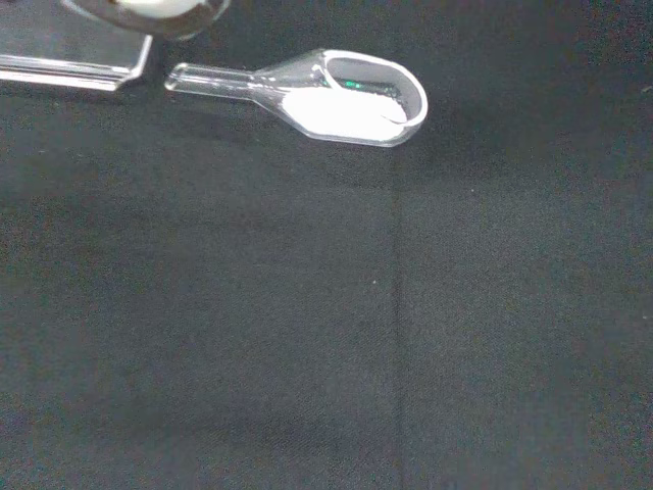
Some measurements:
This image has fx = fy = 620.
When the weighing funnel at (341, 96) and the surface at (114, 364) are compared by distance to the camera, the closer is the surface at (114, 364).
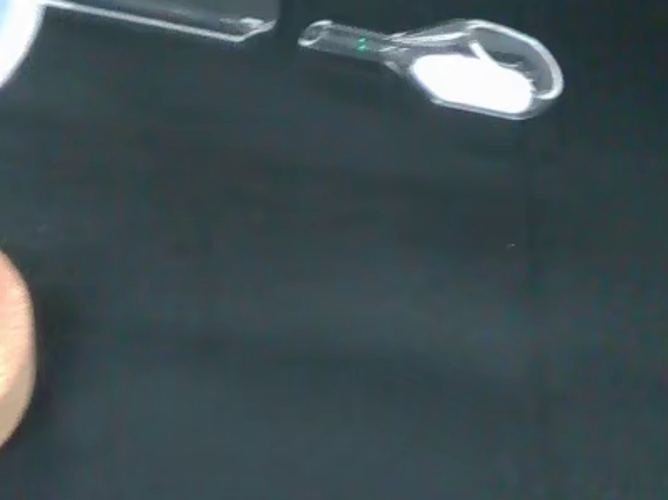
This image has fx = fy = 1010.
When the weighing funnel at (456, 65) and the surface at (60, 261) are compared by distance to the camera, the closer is the surface at (60, 261).
